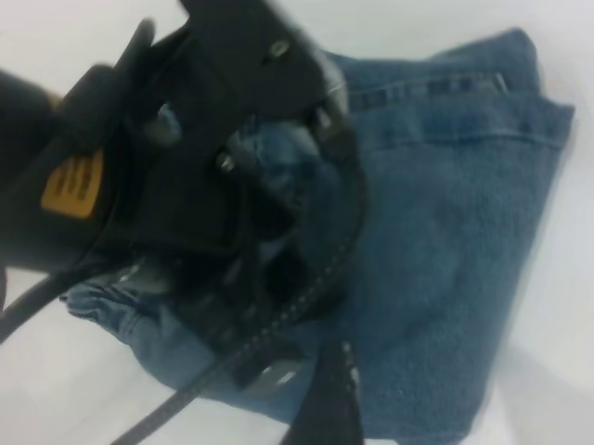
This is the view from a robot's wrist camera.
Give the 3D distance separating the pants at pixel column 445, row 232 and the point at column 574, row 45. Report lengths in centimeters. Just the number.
12.5
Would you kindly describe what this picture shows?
A black robotic gripper with an orange-yellow part and a cable is positioned over a blue denim-like cloth item on a white surface.
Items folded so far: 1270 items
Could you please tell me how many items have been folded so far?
So far, 1270 items have been folded.
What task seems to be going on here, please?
A robot gripper appears to be handling or folding a piece of fabric.
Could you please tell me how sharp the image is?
Rather blurry and soft
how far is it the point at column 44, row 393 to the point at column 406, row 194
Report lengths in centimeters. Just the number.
32.1
